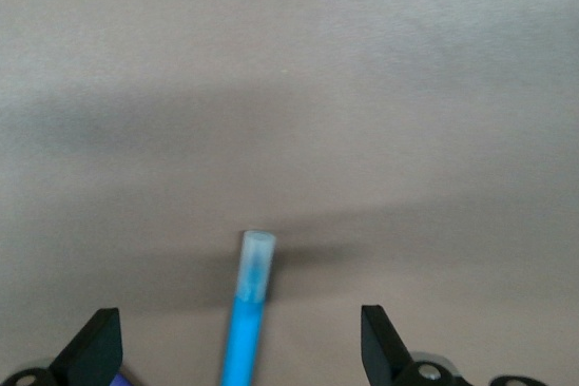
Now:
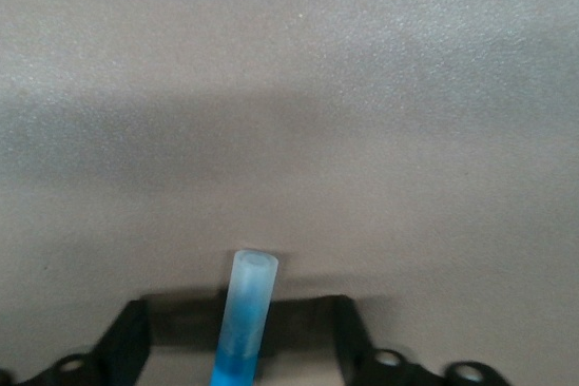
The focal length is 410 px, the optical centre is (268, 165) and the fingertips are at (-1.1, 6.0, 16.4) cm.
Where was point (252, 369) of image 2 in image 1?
[261, 308]
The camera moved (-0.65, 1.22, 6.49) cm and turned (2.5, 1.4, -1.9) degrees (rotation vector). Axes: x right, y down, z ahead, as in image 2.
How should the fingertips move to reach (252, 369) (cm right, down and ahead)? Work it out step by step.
Same point in image 1: (261, 308)
Lens distortion: small
Without the rotation = (261, 308) rotated by (-2.5, -1.4, 1.9) degrees = (246, 328)
Shift in y = 328 - 369 = -41 px
Pixels from centre = 328 - 165 = 163 px
Depth = (focal length * move down - pixels from centre * move ahead) / shift = (410 * 1.22 - 163 * 6.49) / (-41) = (500.2 - 1057.87) / (-41) = -557.67 / (-41) = 13.6 cm
Right of the camera = (x - centre x) * depth / focal length = (252 - 268) * 13.6 / 410 = -0.5 cm
Down from the camera = (y - centre y) * depth / focal length = (369 - 165) * 13.6 / 410 = 6.8 cm
From the fingertips = (right, down, depth) - fingertips = (-0.5, 6.8, 13.6) - (-1.1, 6.0, 16.4) = (0.6, 0.8, -2.8) cm
If I closed now, would that point be between the fingertips? maybe
